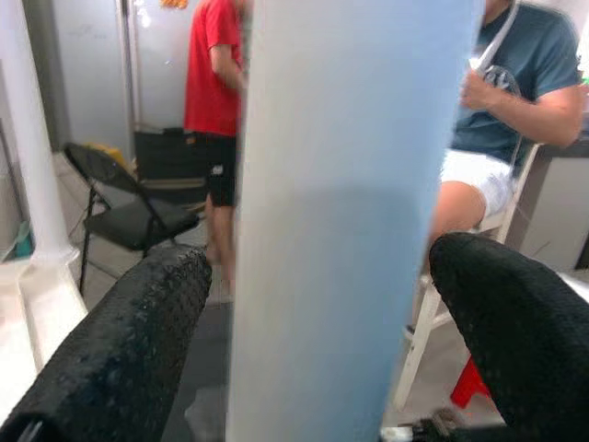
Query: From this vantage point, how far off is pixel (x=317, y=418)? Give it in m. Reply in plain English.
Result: Pixel (x=317, y=418) appears at a camera distance of 0.082 m.
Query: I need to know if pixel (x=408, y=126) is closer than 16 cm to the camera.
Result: yes
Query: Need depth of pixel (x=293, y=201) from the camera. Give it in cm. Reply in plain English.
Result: Pixel (x=293, y=201) lies at roughly 7.1 cm from the camera.
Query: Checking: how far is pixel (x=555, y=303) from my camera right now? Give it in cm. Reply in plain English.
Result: From where the picture was taken, pixel (x=555, y=303) is about 6.4 cm away.
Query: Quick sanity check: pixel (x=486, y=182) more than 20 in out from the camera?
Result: yes
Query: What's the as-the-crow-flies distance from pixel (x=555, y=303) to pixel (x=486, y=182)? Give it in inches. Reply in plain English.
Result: The real-world distance between pixel (x=555, y=303) and pixel (x=486, y=182) is approximately 40.9 in.
